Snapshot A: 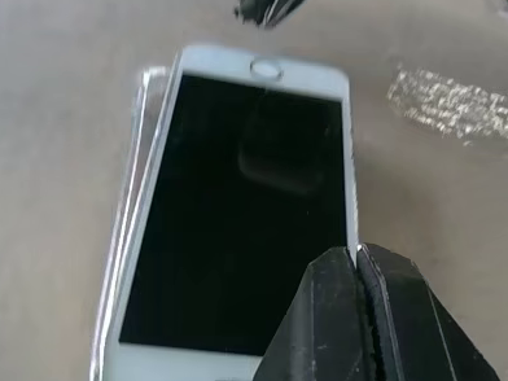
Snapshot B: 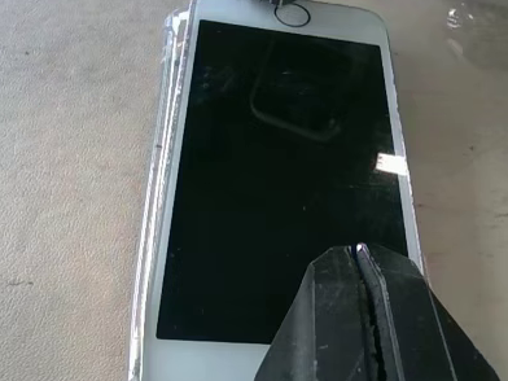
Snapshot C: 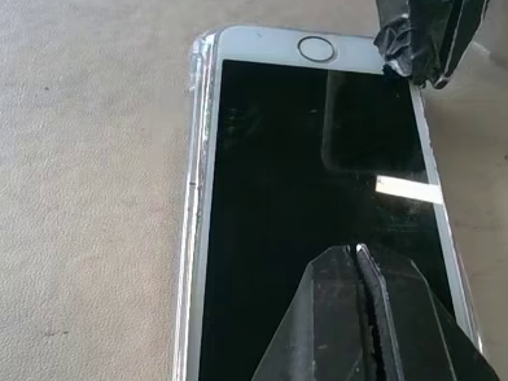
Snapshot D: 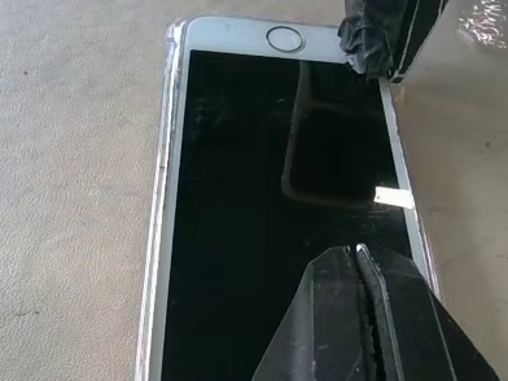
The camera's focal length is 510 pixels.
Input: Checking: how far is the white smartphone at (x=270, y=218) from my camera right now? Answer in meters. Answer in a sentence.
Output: The white smartphone at (x=270, y=218) has a depth from the camera of 0.115m.
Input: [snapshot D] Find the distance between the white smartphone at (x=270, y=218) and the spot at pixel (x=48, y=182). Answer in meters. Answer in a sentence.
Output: The distance of the white smartphone at (x=270, y=218) from the spot at pixel (x=48, y=182) is about 0.052m.
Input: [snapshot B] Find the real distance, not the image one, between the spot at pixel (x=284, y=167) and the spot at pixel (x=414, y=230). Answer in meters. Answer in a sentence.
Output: The distance separating the spot at pixel (x=284, y=167) and the spot at pixel (x=414, y=230) is roughly 0.035m.
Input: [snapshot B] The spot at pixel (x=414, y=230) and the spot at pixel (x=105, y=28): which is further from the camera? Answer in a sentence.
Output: Given the spot at pixel (x=414, y=230) and the spot at pixel (x=105, y=28), the farther one from the lens is the spot at pixel (x=105, y=28).
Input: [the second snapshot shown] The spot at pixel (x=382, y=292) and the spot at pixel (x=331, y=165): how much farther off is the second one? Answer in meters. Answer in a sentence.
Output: Relative to the spot at pixel (x=382, y=292), the spot at pixel (x=331, y=165) is further back by 0.056m.
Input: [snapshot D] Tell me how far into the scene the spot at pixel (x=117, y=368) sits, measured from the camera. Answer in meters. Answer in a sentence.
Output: The spot at pixel (x=117, y=368) lies at roughly 0.098m from the camera.
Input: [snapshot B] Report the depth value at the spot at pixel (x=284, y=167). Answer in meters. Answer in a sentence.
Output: The distance from the camera to the spot at pixel (x=284, y=167) is 0.126m.
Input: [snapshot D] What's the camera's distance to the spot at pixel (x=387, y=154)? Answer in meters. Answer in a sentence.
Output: The estimated depth of the spot at pixel (x=387, y=154) from the camera is 0.128m.
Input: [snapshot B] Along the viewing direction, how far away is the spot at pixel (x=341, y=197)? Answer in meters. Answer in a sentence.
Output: The distance from the camera to the spot at pixel (x=341, y=197) is 0.123m.
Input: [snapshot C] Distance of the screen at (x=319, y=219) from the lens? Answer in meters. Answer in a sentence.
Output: In camera coordinates, the screen at (x=319, y=219) has a depth of 0.120m.
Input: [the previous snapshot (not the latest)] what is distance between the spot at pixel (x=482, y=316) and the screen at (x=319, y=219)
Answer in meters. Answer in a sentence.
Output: The distance of the spot at pixel (x=482, y=316) from the screen at (x=319, y=219) is about 0.043m.
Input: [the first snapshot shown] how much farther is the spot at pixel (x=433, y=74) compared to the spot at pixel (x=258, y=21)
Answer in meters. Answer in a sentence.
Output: Along the optical axis, the spot at pixel (x=433, y=74) is offset behind the spot at pixel (x=258, y=21) by 0.038m.
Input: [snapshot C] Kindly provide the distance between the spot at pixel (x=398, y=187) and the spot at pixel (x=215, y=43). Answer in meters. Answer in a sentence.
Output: The distance of the spot at pixel (x=398, y=187) from the spot at pixel (x=215, y=43) is about 0.065m.
